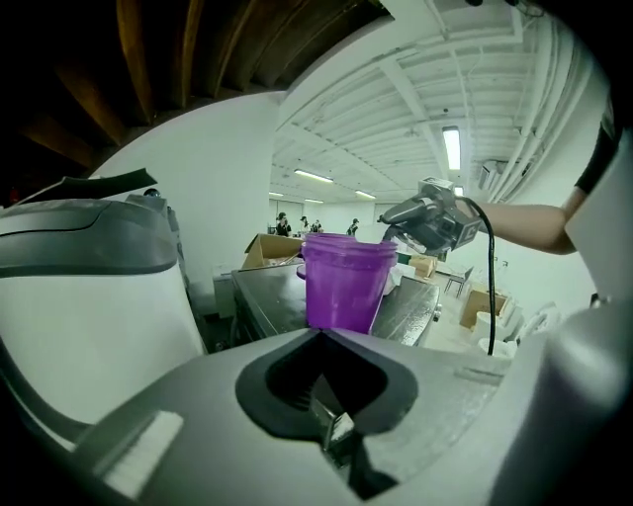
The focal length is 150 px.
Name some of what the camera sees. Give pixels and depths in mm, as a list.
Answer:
- tub (346, 282): 201 mm

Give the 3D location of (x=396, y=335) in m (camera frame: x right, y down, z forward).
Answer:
(0.144, 0.148, 0.238)

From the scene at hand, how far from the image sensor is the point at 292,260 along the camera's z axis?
108.1 cm

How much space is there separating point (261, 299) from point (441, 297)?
12.586ft

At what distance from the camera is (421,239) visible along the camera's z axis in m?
0.240

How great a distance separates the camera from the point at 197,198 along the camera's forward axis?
942 mm

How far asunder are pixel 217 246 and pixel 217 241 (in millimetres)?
43

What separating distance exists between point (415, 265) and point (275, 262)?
14.888 feet

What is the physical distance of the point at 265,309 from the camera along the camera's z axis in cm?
29.5

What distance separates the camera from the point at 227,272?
919 millimetres

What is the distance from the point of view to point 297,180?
407.3cm

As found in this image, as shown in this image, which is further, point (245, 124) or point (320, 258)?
point (245, 124)

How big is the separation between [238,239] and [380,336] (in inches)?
53.57

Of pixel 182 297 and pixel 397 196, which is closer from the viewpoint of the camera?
pixel 182 297

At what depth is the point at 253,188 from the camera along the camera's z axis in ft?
4.123

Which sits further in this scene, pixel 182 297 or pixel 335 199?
pixel 335 199

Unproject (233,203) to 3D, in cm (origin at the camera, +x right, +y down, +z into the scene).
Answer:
(-72.8, -45.5, 116.2)

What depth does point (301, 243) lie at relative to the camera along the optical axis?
46.95 inches
